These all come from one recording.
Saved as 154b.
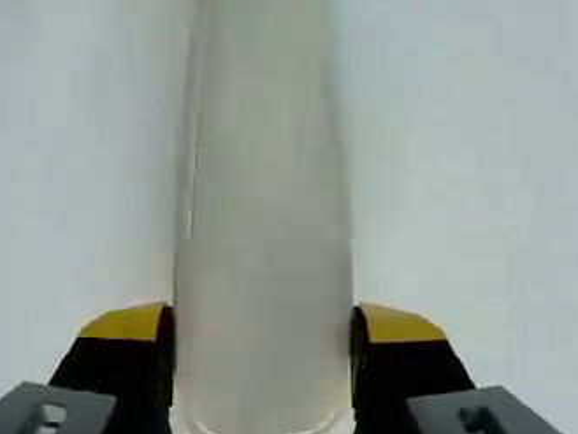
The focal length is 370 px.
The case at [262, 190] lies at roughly 121 mm from the camera.
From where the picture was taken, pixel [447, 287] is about 149 mm away.
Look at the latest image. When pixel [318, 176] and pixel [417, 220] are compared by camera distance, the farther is pixel [417, 220].
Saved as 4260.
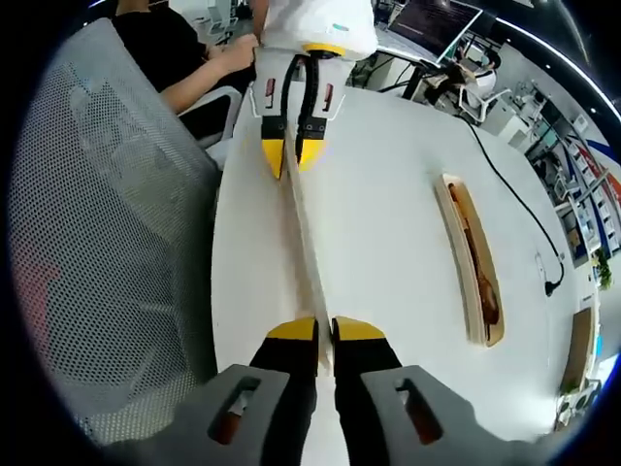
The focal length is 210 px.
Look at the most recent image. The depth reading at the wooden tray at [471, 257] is 187 mm.
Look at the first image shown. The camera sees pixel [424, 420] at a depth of 59 mm.
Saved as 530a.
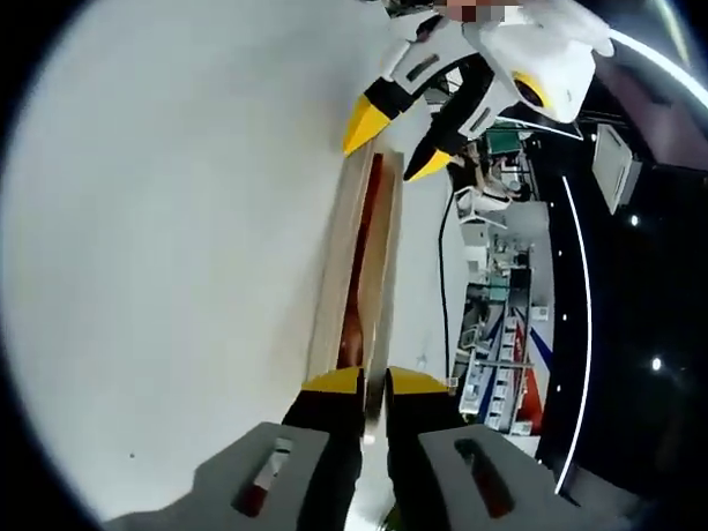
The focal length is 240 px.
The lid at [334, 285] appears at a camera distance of 173 mm.
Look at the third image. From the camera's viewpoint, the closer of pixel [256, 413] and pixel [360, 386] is pixel [360, 386].
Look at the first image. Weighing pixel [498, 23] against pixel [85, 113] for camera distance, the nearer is pixel [85, 113].
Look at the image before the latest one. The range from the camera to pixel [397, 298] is 179 mm.
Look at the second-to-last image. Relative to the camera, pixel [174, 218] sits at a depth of 213 mm.
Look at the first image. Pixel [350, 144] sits 154 mm from the camera.
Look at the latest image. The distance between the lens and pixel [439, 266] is 485 mm.
